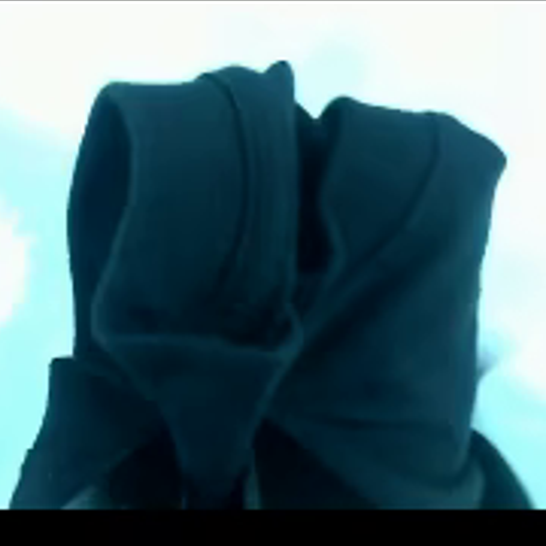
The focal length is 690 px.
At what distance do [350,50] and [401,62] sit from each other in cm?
3.5

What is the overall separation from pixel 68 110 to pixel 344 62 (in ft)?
0.664

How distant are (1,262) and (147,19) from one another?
0.208 m

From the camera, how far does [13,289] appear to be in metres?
0.508

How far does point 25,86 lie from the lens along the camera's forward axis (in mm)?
515

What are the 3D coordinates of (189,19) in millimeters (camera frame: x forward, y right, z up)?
(491, -59, 178)

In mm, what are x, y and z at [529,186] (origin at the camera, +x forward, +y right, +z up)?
(439, 154, 52)

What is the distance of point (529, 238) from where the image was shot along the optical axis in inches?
17.16

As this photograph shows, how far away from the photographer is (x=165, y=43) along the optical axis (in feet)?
1.623

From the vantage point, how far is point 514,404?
427 mm

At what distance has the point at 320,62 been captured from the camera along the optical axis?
0.473m

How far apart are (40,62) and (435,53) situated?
283 mm

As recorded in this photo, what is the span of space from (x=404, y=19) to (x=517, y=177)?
0.412 ft

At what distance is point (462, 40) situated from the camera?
45.5cm

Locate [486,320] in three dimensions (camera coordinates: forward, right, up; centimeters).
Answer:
(43.6, 12.9, -2.9)

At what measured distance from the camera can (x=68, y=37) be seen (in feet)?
1.675

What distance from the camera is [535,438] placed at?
42.2 cm

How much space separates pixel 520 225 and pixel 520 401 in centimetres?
10.6
